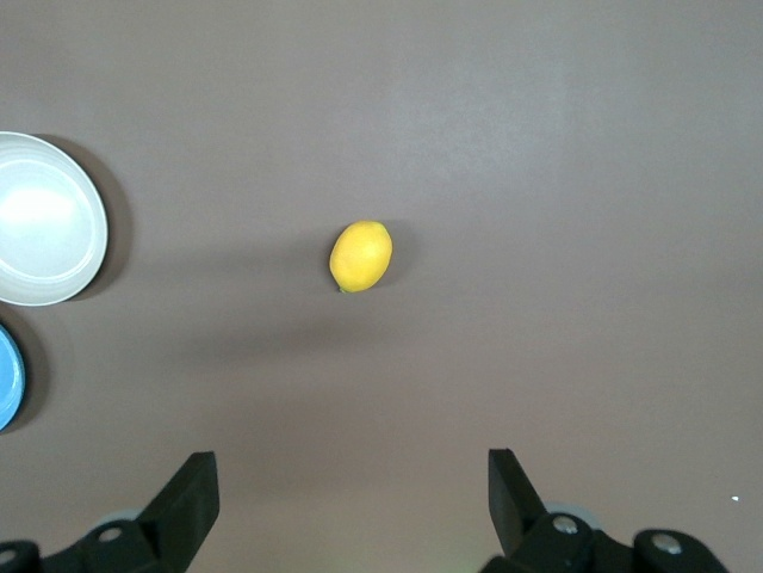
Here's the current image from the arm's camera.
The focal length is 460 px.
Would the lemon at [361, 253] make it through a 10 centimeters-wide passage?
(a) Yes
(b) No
a
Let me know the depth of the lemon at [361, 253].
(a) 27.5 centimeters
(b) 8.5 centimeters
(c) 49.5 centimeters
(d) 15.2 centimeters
c
